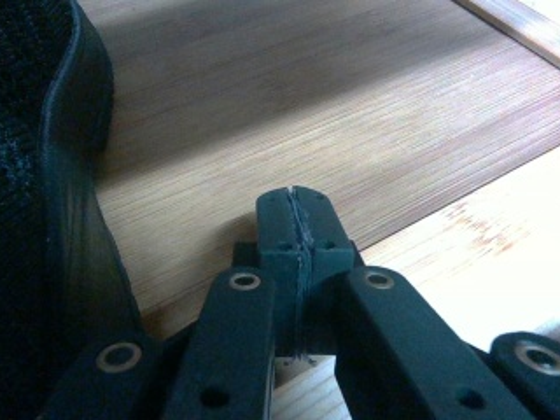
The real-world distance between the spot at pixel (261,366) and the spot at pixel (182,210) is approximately seventy-nine millimetres.
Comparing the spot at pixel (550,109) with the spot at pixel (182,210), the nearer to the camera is the spot at pixel (182,210).
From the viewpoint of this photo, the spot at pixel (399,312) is sixty-four millimetres away.
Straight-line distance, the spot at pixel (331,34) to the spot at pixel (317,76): thirty millimetres.
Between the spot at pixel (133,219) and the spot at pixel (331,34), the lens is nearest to the spot at pixel (133,219).
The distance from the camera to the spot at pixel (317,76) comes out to one hundred sixty millimetres.
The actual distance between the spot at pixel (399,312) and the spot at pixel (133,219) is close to eighty-eight millimetres.
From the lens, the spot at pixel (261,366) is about fifty-two millimetres away.
